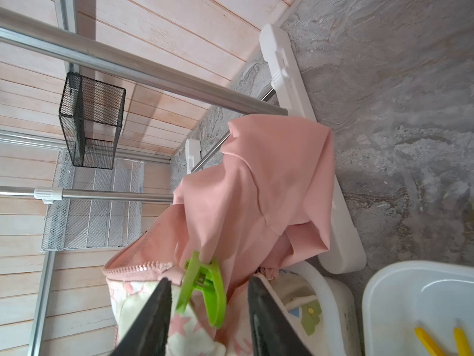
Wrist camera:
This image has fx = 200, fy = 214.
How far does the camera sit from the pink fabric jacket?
14.8 cm

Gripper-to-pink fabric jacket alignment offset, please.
2.3 cm to the right, 0.6 cm up

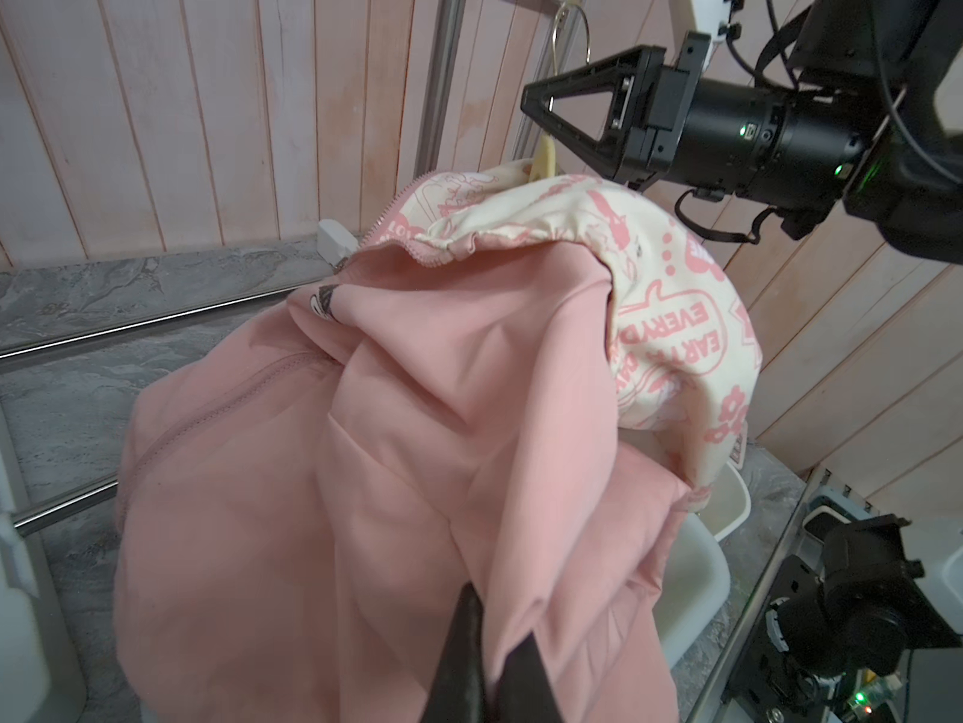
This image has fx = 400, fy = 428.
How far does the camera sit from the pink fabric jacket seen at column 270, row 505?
20.1 cm

